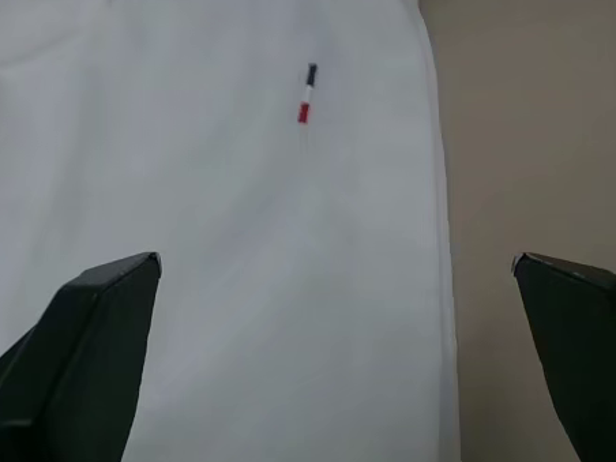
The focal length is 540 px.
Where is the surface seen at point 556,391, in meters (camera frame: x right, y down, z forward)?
(0.041, 0.027, 0.089)

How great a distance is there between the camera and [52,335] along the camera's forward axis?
0.220 ft

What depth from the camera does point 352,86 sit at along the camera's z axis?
0.688 feet

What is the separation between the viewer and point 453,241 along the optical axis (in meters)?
0.16

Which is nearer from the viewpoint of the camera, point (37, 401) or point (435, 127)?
point (37, 401)

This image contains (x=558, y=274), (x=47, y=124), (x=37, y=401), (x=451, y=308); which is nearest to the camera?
(x=37, y=401)

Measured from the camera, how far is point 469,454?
0.418 feet

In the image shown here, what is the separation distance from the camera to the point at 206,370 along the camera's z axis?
149 millimetres

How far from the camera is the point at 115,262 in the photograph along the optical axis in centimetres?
9.4

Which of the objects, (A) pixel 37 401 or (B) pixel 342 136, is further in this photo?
(B) pixel 342 136

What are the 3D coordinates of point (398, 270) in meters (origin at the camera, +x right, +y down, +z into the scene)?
(0.027, 0.012, 0.163)

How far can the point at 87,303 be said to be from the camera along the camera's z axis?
0.240 feet

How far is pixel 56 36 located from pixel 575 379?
274 millimetres

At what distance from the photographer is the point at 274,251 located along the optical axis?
16.8 cm

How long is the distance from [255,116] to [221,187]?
0.04 m

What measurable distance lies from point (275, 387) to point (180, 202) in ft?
0.25

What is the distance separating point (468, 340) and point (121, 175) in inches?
5.25

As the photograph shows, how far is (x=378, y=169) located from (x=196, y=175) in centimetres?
6.4

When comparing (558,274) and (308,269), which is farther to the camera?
(308,269)

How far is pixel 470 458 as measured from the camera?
0.417 ft

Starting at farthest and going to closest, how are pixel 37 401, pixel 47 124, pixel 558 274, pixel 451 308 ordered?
pixel 47 124 → pixel 451 308 → pixel 558 274 → pixel 37 401

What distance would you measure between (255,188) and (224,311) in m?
0.05

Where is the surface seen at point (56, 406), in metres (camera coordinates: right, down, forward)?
(-0.029, 0.020, 0.060)
